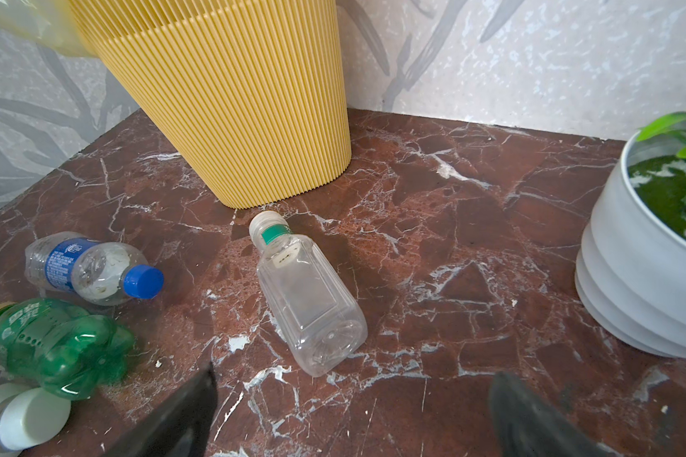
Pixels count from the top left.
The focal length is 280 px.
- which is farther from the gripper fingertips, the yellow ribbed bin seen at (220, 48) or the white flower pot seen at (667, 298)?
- the yellow ribbed bin
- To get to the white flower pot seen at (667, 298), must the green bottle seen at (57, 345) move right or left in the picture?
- right
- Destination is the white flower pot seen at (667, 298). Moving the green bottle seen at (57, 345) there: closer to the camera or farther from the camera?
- closer
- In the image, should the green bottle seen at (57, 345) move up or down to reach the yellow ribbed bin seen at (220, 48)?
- up
